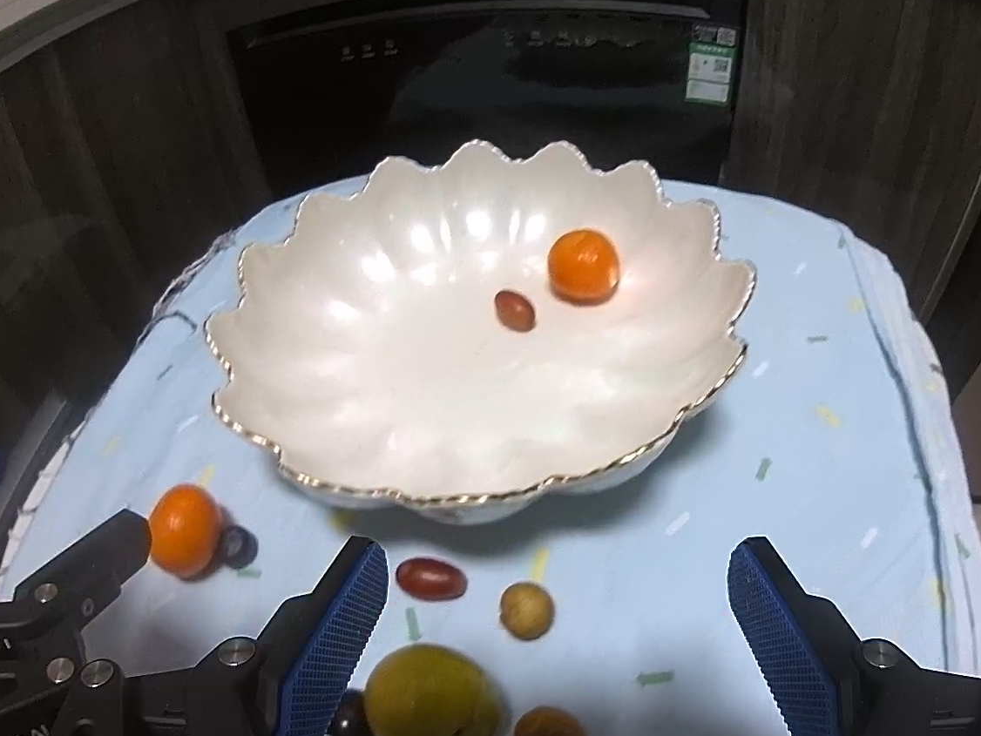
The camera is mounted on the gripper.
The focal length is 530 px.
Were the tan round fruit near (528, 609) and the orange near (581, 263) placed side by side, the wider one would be the orange.
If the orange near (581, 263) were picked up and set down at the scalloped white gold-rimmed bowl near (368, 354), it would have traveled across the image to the left.
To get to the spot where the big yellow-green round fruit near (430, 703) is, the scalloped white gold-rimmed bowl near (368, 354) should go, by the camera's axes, 2.8 inches to the right, 4.9 inches down and 6.1 inches back.
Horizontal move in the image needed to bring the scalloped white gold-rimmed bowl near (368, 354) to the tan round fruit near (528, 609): right.
